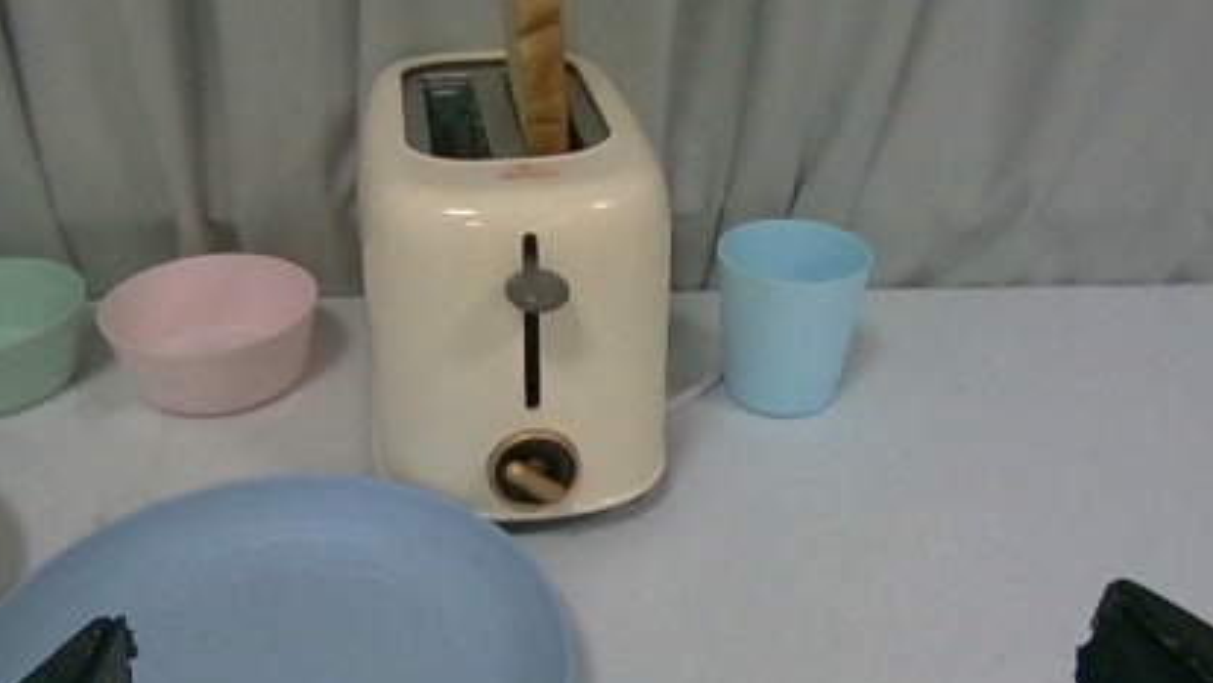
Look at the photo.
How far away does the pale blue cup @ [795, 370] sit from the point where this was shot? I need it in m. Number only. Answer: 0.584
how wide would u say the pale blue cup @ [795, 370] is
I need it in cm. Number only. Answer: 6.5
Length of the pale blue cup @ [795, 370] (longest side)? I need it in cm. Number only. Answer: 10.2
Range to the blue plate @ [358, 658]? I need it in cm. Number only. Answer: 45.5
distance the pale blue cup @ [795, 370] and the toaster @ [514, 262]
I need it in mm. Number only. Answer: 201
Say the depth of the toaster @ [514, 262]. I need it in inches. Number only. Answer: 17.9
